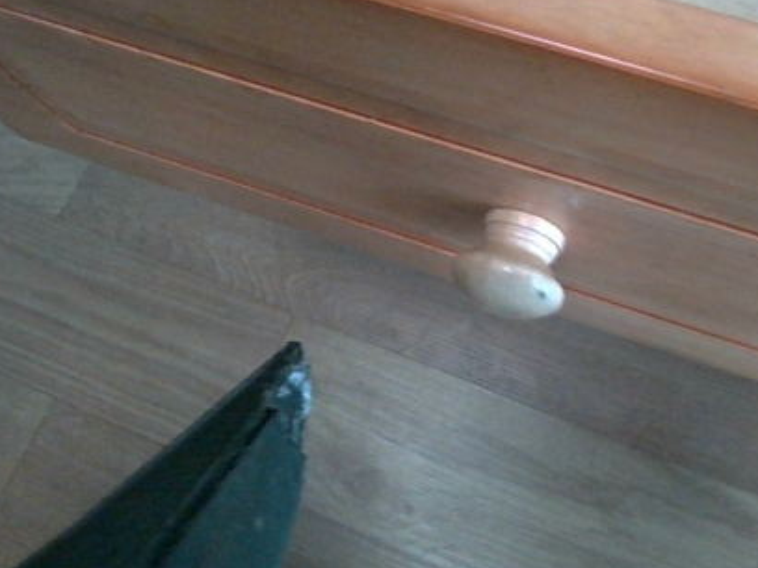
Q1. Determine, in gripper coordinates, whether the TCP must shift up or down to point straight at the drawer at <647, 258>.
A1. down

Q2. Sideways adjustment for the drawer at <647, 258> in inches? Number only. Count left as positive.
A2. -1.0

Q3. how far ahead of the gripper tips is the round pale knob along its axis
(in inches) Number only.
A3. 1.9

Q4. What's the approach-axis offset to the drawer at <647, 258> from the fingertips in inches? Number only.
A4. 2.2

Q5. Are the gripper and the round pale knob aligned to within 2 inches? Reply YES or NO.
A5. YES

